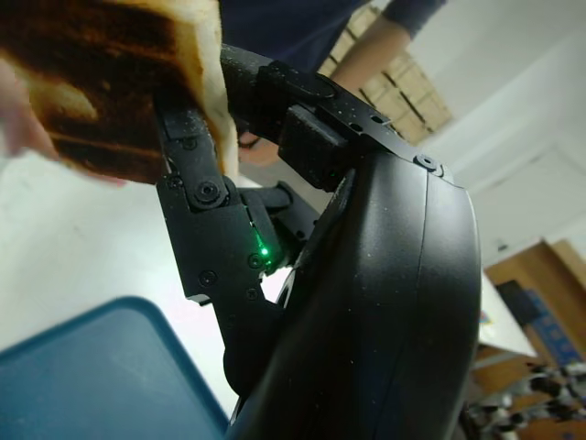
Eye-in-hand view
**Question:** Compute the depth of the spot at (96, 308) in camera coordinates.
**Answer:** approximately 254 mm

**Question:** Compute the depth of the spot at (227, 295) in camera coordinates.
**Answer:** approximately 68 mm

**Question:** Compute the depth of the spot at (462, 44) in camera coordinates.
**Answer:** approximately 3151 mm

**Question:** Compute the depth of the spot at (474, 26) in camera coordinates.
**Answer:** approximately 3037 mm

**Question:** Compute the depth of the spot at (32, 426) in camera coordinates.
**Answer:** approximately 180 mm

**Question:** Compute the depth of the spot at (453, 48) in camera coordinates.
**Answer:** approximately 3186 mm

